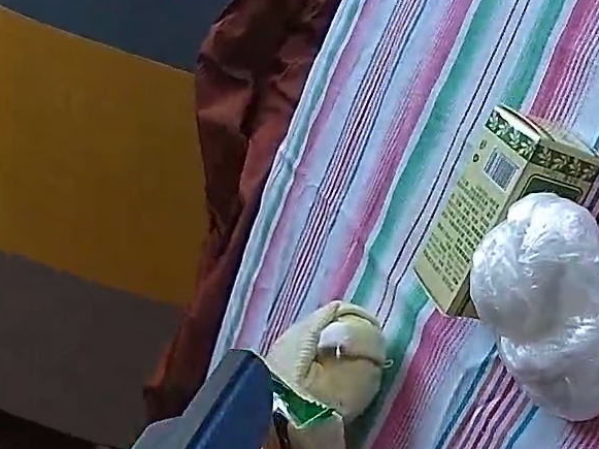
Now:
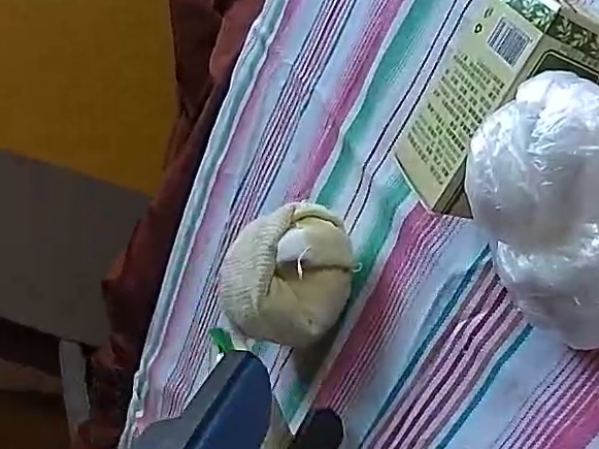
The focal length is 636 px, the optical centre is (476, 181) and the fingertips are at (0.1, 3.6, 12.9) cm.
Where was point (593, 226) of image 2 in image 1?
[576, 319]
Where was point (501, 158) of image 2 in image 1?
[497, 268]
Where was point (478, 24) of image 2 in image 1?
[476, 154]
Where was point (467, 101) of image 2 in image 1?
[470, 221]
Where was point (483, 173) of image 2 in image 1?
[483, 281]
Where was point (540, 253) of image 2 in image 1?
[534, 343]
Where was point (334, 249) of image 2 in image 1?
[368, 343]
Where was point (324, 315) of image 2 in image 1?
[353, 403]
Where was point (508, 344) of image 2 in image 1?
[519, 423]
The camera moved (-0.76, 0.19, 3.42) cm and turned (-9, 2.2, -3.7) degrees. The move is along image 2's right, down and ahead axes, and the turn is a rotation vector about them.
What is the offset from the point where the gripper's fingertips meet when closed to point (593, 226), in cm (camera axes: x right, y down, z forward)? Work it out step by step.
In image 1: (576, 319)
Lens distortion: small
Corrected for the turn = (576, 319) rotated by (9, -2.2, 3.7) degrees = (544, 222)
Shift in x = 544 - 593 = -49 px
Pixels from centre = 544 - 476 = 68 px
Depth = (focal length * move right - pixels from centre * move ahead) / shift = (636 * (-0.76) - 68 * 3.42) / (-49) = (-483.36 - 232.56) / (-49) = -715.92 / (-49) = 14.6 cm
Right of the camera = (x - centre x) * depth / focal length = (593 - 476) * 14.6 / 636 = 2.7 cm
Down from the camera = (y - centre y) * depth / focal length = (226 - 181) * 14.6 / 636 = 1.0 cm
Offset = (right, down, depth) - fingertips = (2.7, 1.0, 14.6) - (0.1, 3.6, 12.9) = (2.6, -2.6, 1.7) cm
Would the fingertips close on that exact spot? no
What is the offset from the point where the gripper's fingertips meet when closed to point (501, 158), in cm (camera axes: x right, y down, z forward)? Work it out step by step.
In image 1: (497, 268)
Lens distortion: small
Corrected for the turn = (497, 268) rotated by (9, -2.2, 3.7) degrees = (470, 168)
Shift in x = 470 - 501 = -31 px
Pixels from centre = 470 - 476 = -6 px
Depth = (focal length * move right - pixels from centre * move ahead) / shift = (636 * (-0.76) - (-6) * 3.42) / (-31) = (-483.36 - (-20.52)) / (-31) = -462.84 / (-31) = 14.9 cm
Right of the camera = (x - centre x) * depth / focal length = (501 - 476) * 14.9 / 636 = 0.6 cm
Down from the camera = (y - centre y) * depth / focal length = (158 - 181) * 14.9 / 636 = -0.5 cm
Offset = (right, down, depth) - fingertips = (0.6, -0.5, 14.9) - (0.1, 3.6, 12.9) = (0.5, -4.1, 2.0) cm
Would the fingertips close on that exact spot? no
